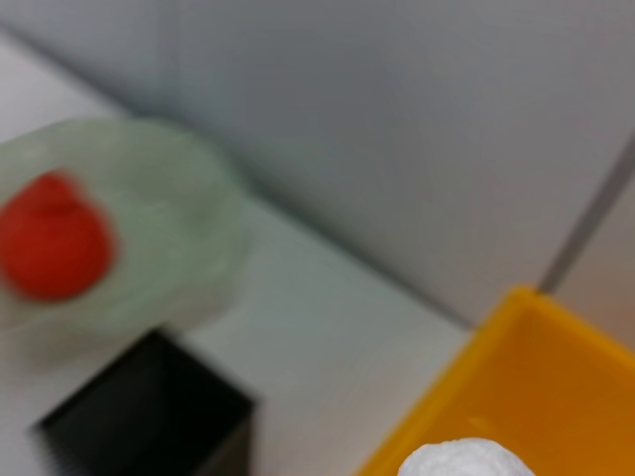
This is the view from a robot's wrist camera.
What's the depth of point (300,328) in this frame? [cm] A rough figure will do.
Roughly 44 centimeters.

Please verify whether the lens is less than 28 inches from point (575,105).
yes

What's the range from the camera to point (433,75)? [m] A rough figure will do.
0.39 meters from the camera.

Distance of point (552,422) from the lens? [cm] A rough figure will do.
Approximately 39 centimeters.

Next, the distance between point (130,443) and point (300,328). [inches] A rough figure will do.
They're about 6 inches apart.

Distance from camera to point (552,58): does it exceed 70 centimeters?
no

